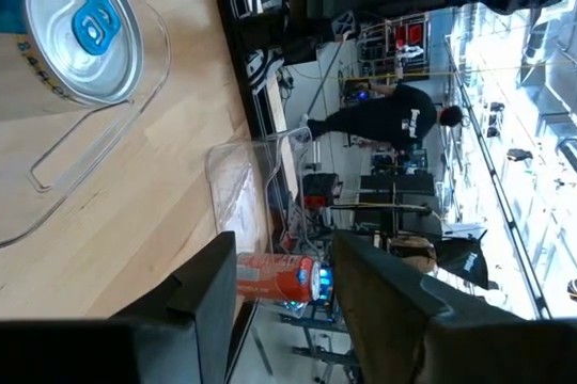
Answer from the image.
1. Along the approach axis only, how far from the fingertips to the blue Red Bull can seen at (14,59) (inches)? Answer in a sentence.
Moving straight along its axis, the tool tip reaches the level of the blue Red Bull can seen at (14,59) after 1.2 inches.
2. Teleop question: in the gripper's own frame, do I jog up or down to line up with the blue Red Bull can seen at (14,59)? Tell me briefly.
It's up in the gripper's frame.
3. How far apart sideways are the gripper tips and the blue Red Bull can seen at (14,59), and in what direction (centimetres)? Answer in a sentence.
The sideways correction needed to align the end effector with the blue Red Bull can seen at (14,59) is 8.9 centimetres left.
